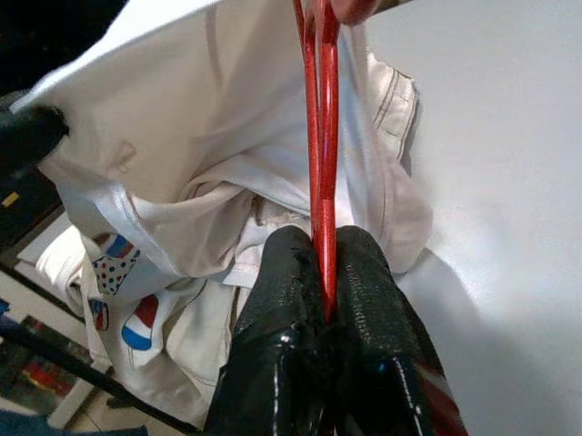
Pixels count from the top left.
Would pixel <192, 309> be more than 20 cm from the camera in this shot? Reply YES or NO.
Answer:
YES
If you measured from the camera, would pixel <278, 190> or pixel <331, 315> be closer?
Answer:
pixel <331, 315>
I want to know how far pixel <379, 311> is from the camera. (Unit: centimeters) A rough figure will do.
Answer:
6 cm
